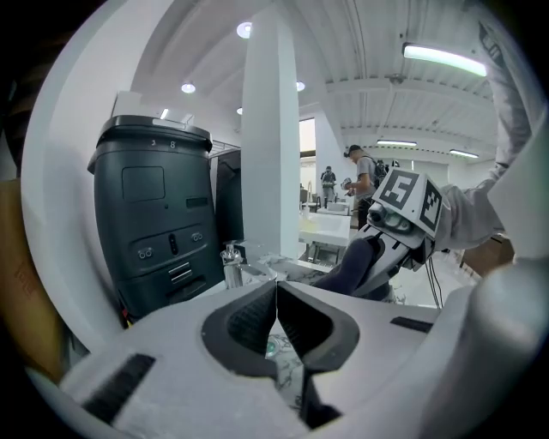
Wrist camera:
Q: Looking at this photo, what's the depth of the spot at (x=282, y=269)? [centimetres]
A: 43.7 centimetres.
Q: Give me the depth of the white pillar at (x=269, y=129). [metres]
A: 0.490 metres.
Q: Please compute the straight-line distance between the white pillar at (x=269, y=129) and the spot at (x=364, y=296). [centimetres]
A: 62.5 centimetres.
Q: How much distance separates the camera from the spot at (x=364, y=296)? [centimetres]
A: 14.8 centimetres.
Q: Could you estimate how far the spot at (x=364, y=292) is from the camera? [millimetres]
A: 141 millimetres.
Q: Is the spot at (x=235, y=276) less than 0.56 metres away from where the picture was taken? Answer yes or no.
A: Yes.
